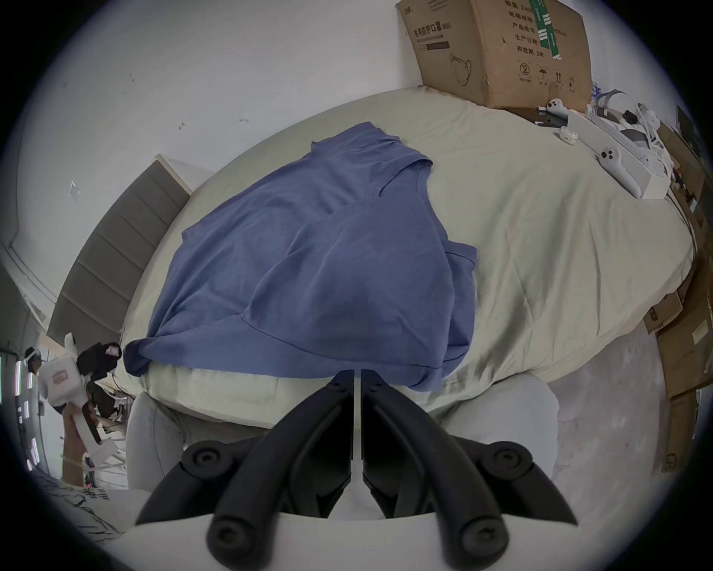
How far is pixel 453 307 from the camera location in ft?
0.510

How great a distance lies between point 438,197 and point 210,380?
376mm

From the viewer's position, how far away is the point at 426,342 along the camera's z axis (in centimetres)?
14.6

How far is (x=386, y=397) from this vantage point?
7.7 cm

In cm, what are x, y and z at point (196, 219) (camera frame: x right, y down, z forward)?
(-54.6, -22.7, 56.3)

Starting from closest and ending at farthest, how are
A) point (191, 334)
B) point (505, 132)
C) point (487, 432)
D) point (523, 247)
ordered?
point (487, 432), point (523, 247), point (191, 334), point (505, 132)

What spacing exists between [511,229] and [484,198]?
5.8 centimetres

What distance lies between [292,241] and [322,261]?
7.6cm

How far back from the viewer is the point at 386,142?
33.3cm

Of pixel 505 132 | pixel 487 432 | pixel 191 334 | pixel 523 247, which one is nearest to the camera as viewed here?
pixel 487 432

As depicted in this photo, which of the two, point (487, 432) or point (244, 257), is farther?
point (244, 257)

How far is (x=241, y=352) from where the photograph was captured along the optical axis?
0.193m

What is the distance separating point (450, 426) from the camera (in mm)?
125

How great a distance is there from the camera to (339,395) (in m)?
0.082

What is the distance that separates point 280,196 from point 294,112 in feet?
2.832

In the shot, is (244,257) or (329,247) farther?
(244,257)

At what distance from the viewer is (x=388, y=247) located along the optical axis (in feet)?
0.650

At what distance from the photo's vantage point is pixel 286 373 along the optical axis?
0.581 feet

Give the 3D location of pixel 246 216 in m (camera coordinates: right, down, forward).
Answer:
(-0.218, -0.137, 0.369)

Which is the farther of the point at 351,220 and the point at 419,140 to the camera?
the point at 419,140

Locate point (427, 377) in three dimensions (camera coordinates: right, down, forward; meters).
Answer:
(0.052, 0.067, 0.141)

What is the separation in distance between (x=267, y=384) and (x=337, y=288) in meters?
0.120

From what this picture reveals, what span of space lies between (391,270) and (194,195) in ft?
4.298
